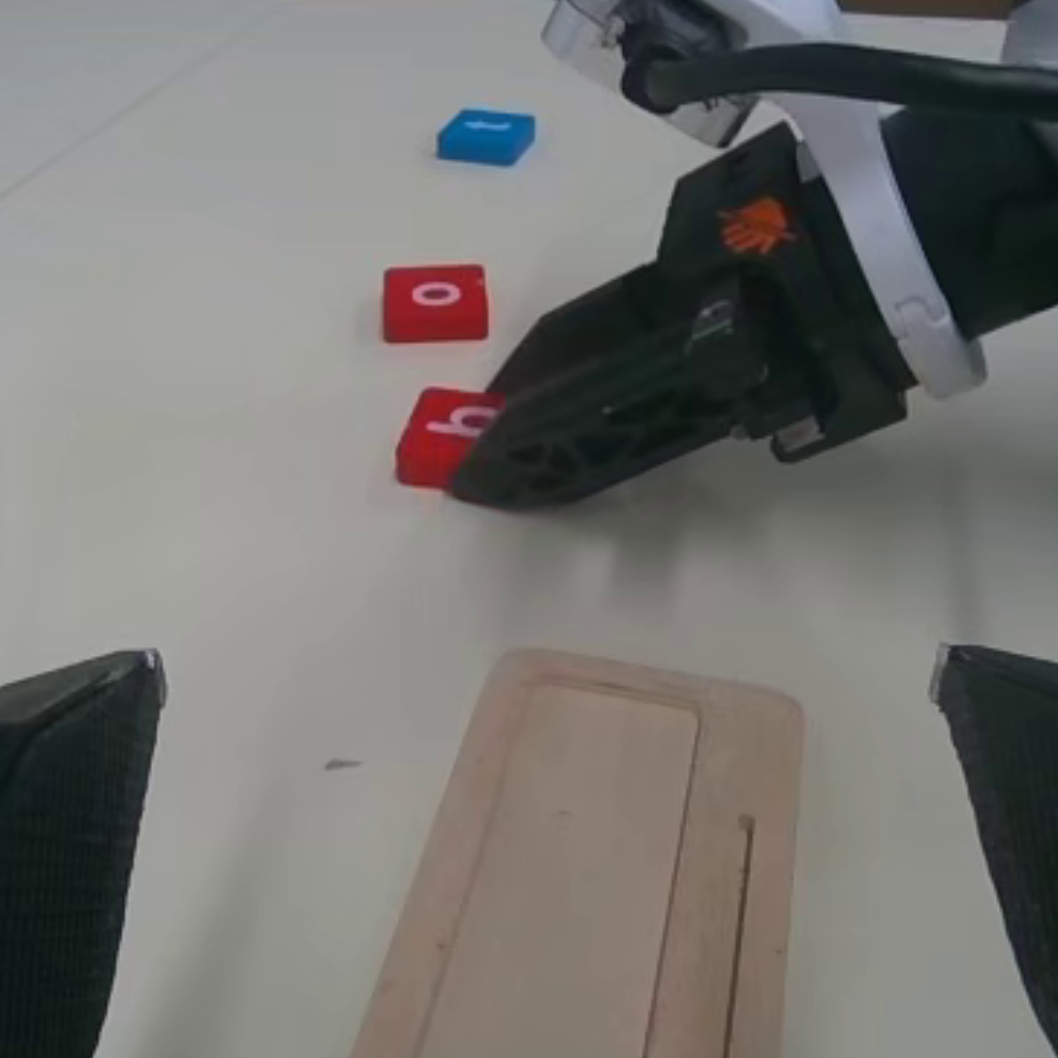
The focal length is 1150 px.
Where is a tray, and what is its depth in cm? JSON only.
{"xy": [591, 925], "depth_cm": 18.3}
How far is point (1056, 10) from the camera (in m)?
0.203
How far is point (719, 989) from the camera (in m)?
0.174
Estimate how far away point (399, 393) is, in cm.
31.1
